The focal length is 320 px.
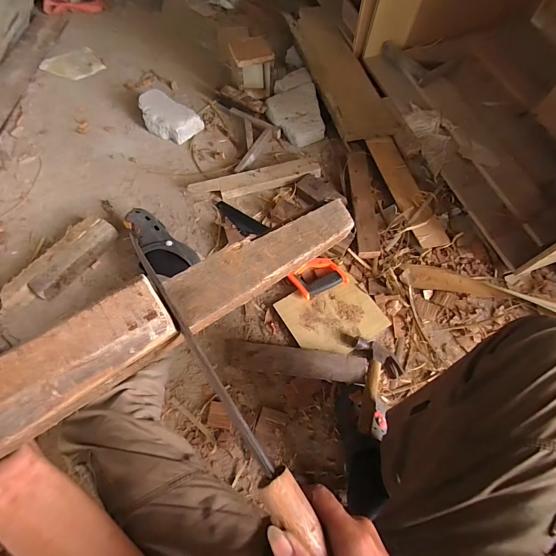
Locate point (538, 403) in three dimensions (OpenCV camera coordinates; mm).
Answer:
(296, 142, 367)

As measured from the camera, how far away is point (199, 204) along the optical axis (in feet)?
3.223

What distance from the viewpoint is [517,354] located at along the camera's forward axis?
401mm

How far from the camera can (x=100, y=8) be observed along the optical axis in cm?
136.1

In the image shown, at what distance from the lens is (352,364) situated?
735mm

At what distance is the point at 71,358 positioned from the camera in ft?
0.821

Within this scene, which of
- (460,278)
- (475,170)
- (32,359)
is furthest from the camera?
(475,170)

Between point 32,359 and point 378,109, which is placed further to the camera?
point 378,109

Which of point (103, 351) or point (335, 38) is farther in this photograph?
point (335, 38)

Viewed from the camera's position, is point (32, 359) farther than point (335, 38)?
No

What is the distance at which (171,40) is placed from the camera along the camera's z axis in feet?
4.324

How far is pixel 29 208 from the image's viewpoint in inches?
38.19

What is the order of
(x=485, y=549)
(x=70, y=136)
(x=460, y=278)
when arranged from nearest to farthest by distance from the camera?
(x=485, y=549)
(x=460, y=278)
(x=70, y=136)

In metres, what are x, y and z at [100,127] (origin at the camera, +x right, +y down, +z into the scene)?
(-0.608, -0.517, 1.108)

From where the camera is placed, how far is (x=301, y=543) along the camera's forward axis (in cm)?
22.6

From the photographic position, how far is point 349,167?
38.85 inches

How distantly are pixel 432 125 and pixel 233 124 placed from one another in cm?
65.7

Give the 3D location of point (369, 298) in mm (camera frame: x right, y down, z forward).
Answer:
(237, 52, 838)

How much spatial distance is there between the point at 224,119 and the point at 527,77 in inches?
42.15

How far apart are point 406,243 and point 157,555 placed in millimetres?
834

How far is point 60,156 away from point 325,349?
1050 mm

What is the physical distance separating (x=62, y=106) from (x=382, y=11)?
3.720ft

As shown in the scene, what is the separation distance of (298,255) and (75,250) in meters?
0.752
